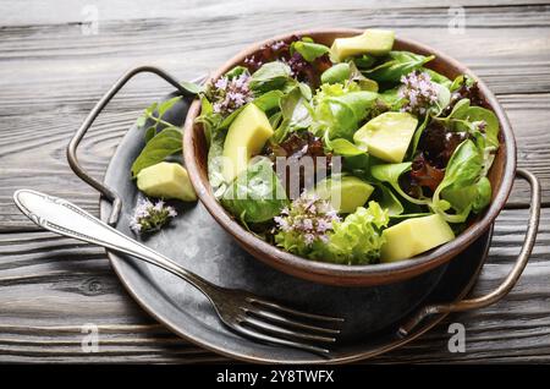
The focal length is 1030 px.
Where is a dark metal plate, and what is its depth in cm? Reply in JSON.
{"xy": [265, 281], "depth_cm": 60.5}
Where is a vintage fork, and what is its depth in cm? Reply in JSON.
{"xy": [221, 300], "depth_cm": 58.8}
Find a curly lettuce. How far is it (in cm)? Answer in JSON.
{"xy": [342, 239], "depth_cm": 55.6}
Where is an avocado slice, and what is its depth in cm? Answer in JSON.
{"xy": [245, 140], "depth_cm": 59.1}
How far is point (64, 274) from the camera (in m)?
0.633
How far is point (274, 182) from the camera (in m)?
0.571
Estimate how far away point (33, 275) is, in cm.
63.7
